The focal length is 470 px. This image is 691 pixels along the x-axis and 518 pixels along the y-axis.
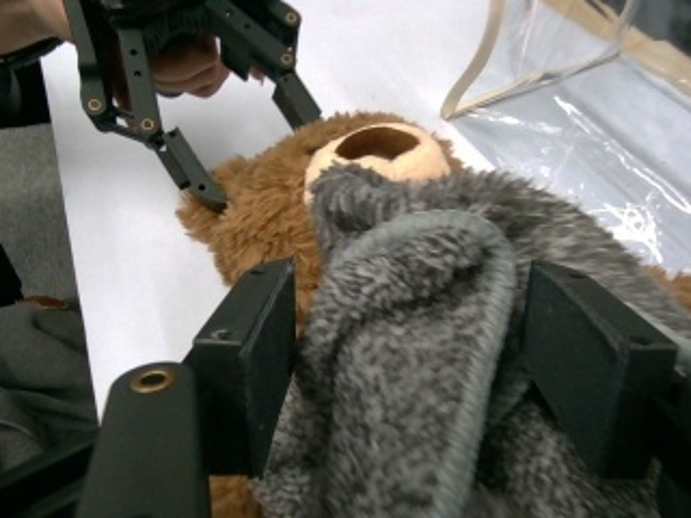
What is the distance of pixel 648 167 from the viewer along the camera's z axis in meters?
0.341

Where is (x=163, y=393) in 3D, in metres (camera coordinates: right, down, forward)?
(-0.024, 0.018, 0.063)

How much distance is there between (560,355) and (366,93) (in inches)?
14.41

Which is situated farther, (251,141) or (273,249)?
(251,141)

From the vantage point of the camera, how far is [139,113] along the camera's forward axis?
0.210 meters

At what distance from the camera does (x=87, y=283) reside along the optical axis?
0.965 ft

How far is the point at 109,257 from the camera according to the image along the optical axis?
1.004 ft

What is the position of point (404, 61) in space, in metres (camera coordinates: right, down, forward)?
(0.056, -0.186, 0.439)

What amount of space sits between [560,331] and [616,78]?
0.431 m

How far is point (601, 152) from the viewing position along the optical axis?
0.353 meters

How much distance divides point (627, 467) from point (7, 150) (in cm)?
177.8

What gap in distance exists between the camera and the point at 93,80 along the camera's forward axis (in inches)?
8.17

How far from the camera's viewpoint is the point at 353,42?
462mm

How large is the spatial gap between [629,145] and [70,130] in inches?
17.58

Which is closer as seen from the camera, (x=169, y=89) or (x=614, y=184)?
(x=169, y=89)

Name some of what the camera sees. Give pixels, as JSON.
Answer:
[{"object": "grey garment", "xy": [415, 357]}]

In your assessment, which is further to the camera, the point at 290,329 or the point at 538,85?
the point at 538,85

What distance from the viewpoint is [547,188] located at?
33.1cm
